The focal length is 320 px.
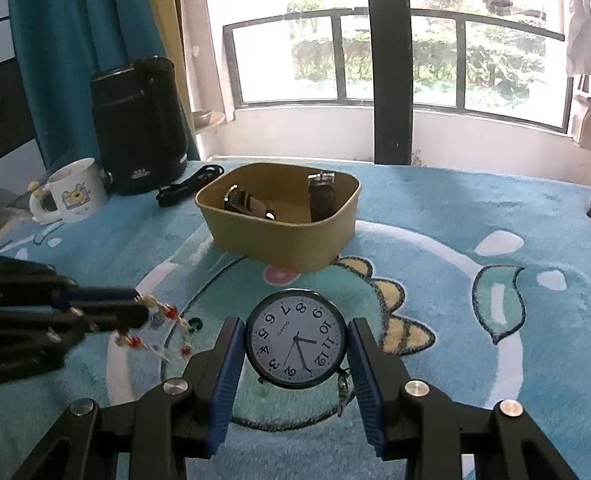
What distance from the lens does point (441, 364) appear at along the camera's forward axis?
0.622 ft

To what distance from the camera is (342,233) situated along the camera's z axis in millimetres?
292

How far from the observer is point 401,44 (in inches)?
17.64

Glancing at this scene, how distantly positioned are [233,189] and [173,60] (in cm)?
34.4

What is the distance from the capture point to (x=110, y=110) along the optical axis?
41.4 cm

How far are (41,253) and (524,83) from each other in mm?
2206

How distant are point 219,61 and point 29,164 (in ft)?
5.311

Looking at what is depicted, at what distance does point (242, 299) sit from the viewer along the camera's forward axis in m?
0.272

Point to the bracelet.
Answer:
(158, 323)

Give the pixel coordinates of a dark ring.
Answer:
(195, 324)

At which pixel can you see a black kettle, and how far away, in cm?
(140, 125), 43.6 cm

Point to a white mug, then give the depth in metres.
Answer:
(72, 192), 0.418 metres

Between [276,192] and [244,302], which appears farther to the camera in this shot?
[276,192]

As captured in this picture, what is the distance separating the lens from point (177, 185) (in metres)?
0.452

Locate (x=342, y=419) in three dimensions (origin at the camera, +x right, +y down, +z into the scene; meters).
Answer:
(0.028, 0.108, 0.171)

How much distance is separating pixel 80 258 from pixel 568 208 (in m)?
0.647

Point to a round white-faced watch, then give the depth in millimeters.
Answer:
(295, 347), 114 millimeters

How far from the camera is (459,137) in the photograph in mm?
1622

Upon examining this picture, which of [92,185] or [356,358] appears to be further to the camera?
[92,185]

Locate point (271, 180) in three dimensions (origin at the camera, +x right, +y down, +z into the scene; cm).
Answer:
(-2.8, -7.2, 38.6)

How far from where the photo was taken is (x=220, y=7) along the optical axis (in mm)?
1712

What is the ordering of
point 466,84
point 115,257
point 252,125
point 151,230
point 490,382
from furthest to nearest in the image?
point 252,125 → point 466,84 → point 151,230 → point 115,257 → point 490,382

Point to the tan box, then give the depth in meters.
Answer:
[278,234], 0.272 meters
